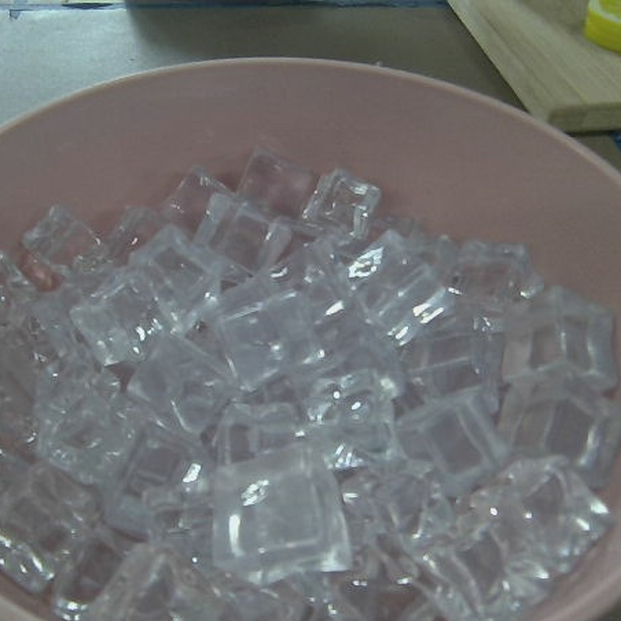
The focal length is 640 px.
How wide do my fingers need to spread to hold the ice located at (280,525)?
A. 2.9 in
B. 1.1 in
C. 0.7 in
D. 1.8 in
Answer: B. 1.1 in
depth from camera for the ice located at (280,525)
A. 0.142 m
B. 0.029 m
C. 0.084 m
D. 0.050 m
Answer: A. 0.142 m
